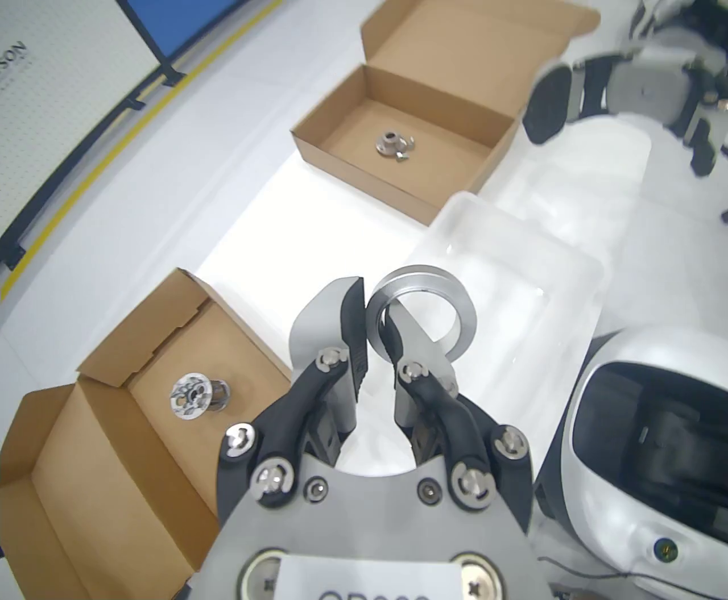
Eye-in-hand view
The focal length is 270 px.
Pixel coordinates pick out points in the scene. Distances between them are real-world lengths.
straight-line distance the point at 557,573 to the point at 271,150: 180.1 cm
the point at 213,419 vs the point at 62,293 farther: The point at 62,293
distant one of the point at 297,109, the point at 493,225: The point at 297,109
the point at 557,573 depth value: 71.5 cm
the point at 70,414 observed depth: 35.4 cm
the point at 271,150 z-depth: 115.0 cm
